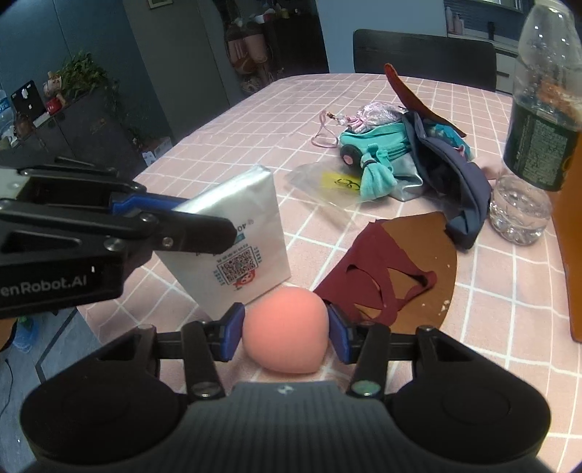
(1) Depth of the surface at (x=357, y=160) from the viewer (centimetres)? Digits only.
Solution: 26.8
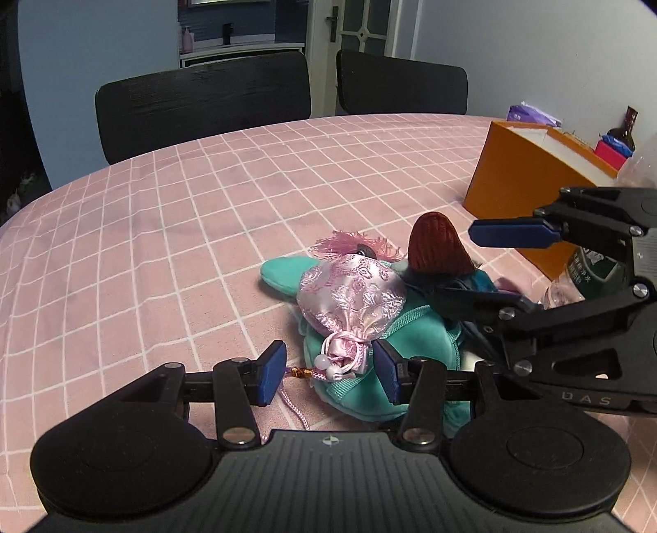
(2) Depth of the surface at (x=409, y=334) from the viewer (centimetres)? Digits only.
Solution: 17.9
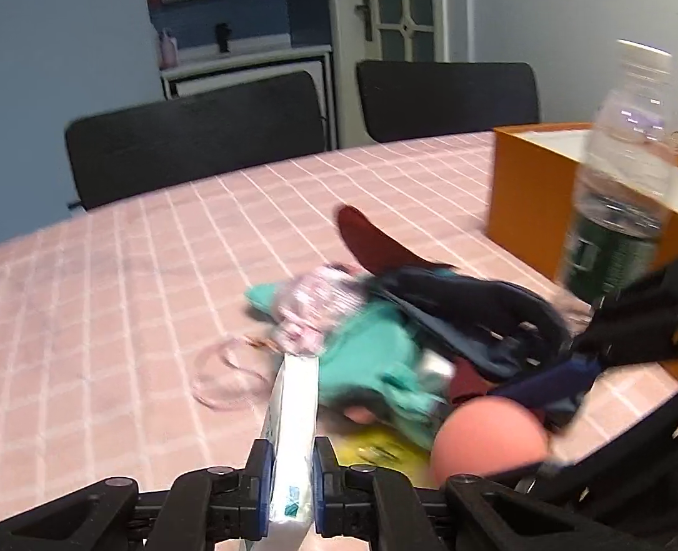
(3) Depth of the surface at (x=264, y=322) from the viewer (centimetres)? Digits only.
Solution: 37.6
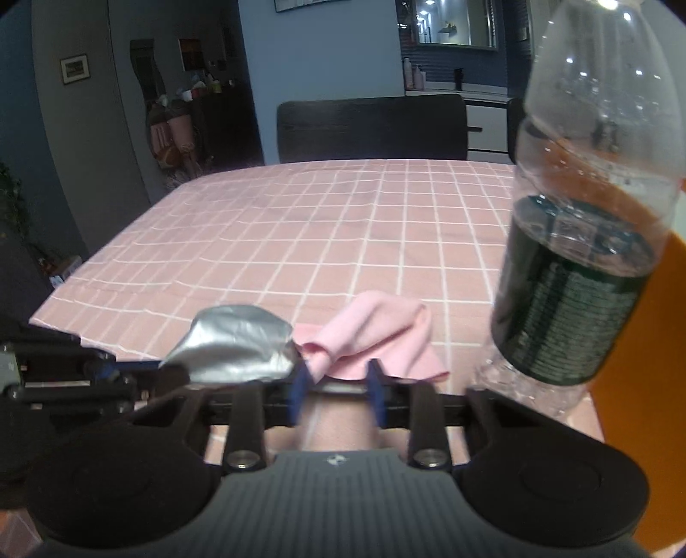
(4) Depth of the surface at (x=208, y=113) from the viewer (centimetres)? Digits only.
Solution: 248.7
